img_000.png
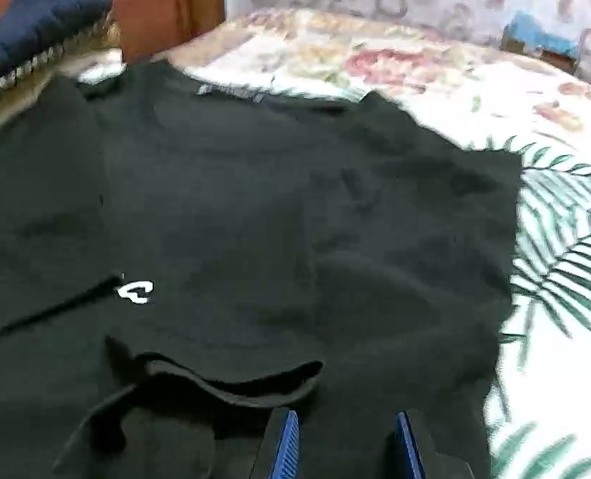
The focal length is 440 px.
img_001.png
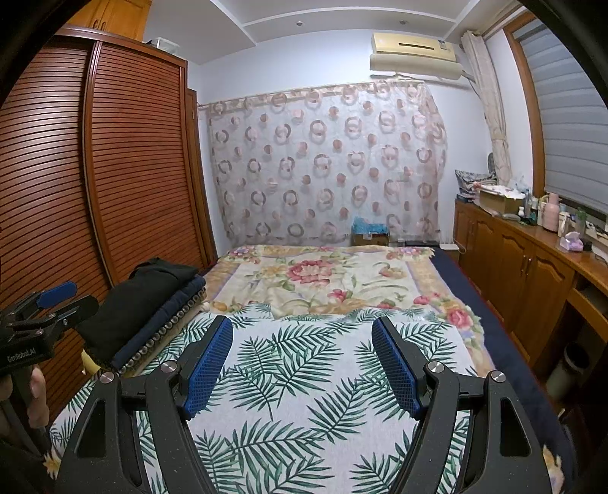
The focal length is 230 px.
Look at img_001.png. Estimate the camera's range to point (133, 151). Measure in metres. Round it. about 0.79 metres
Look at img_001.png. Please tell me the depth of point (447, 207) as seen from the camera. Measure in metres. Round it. about 1.94 metres
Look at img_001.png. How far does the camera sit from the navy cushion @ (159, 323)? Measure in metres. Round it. about 0.36 metres
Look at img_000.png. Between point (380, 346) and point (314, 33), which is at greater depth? point (314, 33)
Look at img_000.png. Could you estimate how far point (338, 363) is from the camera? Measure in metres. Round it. about 0.13 metres
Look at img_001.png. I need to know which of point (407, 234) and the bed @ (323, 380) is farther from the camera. point (407, 234)
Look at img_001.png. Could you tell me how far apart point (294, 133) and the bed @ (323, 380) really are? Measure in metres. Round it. about 2.09 metres
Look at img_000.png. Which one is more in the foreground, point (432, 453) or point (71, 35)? point (432, 453)
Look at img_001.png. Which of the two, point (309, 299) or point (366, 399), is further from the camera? point (309, 299)
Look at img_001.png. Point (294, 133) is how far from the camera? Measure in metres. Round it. about 1.93 metres
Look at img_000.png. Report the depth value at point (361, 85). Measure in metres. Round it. about 0.94 metres
